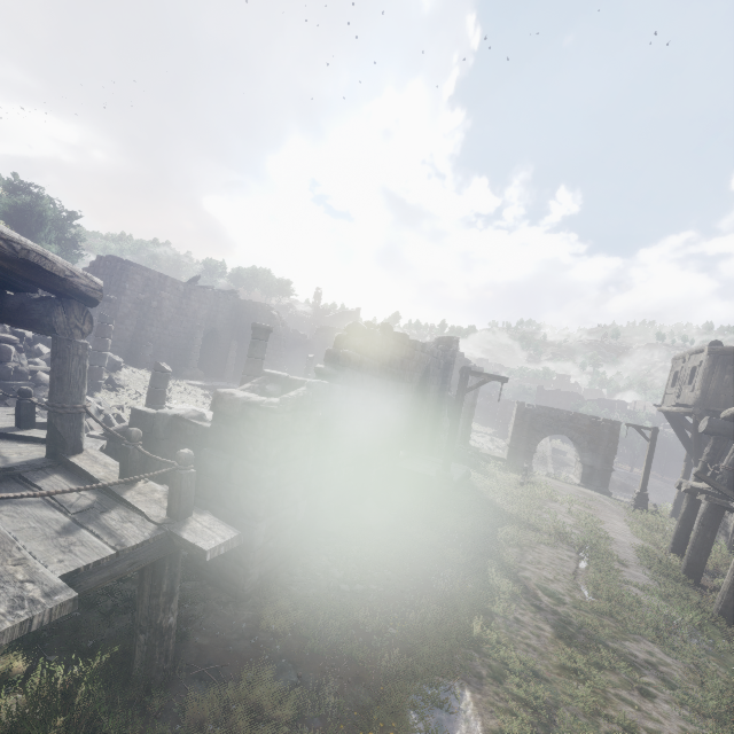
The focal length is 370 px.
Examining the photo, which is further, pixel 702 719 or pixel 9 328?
pixel 9 328

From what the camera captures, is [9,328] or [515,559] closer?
[515,559]

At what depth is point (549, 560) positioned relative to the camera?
9.45m

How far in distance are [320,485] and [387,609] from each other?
2905 mm

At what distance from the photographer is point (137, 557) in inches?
149

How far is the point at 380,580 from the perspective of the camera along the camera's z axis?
723 cm

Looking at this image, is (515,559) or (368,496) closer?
(515,559)

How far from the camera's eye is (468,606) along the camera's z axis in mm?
6543

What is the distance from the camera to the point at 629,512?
725 inches

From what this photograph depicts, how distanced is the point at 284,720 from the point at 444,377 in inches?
639

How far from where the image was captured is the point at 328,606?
6.04 meters

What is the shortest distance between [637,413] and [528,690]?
239ft

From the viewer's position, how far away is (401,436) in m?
14.5

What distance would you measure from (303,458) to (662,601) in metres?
8.94

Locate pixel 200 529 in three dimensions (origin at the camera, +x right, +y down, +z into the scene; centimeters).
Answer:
(-190, 185, 419)

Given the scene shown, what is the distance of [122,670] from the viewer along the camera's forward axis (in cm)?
389

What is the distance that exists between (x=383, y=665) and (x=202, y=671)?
2.29 metres

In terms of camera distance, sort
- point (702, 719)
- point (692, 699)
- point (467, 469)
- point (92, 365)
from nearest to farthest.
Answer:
point (702, 719) < point (692, 699) < point (92, 365) < point (467, 469)

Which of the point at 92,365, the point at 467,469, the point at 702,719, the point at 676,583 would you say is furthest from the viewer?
the point at 467,469

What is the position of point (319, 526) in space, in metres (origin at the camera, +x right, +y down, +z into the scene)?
(-1.11, 3.72, 8.53)

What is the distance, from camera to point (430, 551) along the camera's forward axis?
352 inches

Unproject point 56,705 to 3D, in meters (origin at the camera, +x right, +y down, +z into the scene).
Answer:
(-2.71, 2.96, 3.21)

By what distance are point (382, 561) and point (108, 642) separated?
487cm
